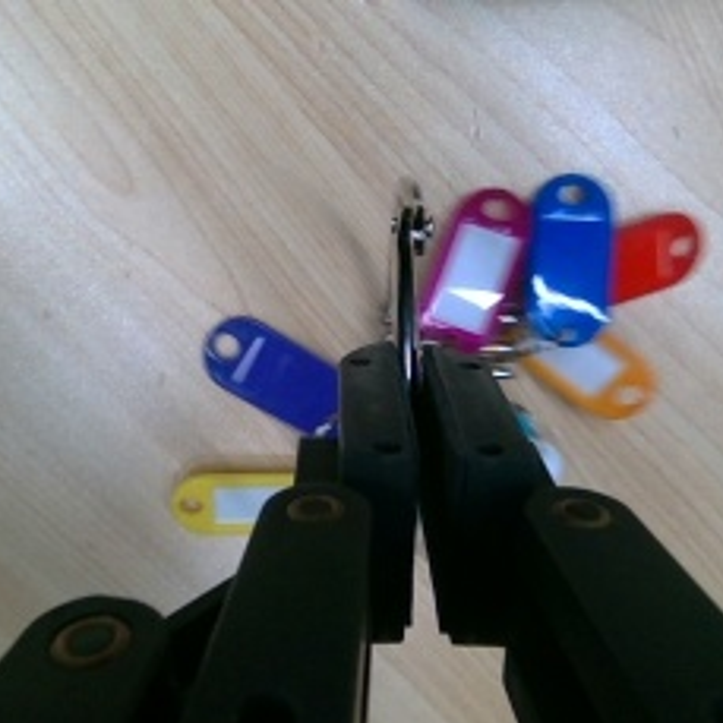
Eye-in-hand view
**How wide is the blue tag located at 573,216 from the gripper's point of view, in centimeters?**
2.1

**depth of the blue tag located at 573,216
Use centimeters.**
18.4

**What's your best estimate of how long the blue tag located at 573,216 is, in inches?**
1.8

